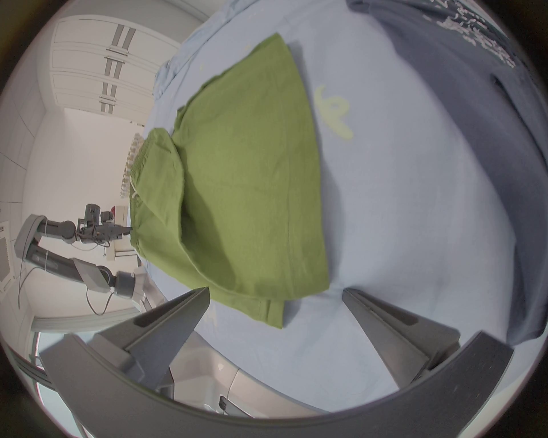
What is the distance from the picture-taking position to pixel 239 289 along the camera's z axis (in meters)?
0.112

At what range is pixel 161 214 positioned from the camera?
7.51 inches

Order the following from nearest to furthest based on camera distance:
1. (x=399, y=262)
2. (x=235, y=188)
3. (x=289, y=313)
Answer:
1. (x=399, y=262)
2. (x=289, y=313)
3. (x=235, y=188)

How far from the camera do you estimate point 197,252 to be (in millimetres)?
135

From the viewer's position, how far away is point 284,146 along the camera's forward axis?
0.321 ft

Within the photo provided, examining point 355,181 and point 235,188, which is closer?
point 355,181

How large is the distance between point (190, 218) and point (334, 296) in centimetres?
16.7

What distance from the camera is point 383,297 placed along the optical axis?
0.203 feet

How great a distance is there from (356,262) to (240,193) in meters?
0.097

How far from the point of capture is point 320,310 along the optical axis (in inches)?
3.18

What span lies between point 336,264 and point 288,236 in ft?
0.111

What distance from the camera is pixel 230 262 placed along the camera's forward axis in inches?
4.91

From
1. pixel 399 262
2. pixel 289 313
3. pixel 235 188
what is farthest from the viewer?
pixel 235 188

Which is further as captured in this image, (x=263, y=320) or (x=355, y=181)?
(x=263, y=320)

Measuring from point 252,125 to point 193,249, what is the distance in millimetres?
129

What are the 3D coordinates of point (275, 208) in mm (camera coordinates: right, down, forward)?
(1, -7, 101)

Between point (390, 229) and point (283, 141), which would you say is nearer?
point (390, 229)

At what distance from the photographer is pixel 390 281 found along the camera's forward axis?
2.41 inches

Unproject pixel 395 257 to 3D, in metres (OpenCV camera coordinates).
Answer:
(0.062, 0.020, 0.061)

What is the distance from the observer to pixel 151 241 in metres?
0.223

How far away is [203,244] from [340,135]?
152 millimetres

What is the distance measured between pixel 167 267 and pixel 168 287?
0.325 ft

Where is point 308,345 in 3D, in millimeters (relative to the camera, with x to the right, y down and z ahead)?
(25, 90, 83)
